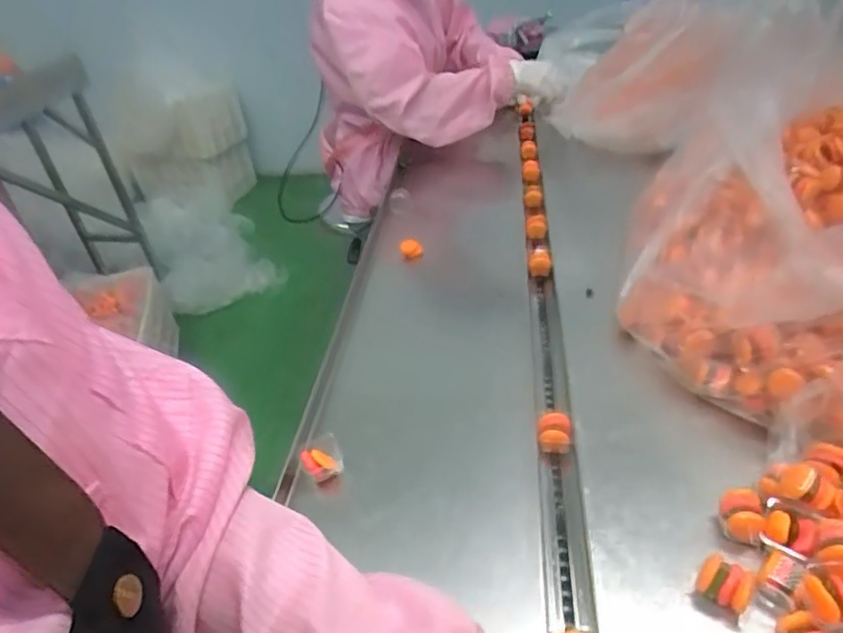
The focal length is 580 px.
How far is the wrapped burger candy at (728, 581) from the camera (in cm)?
40.6
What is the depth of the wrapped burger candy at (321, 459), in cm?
54.6
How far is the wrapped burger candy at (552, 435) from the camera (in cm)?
55.1
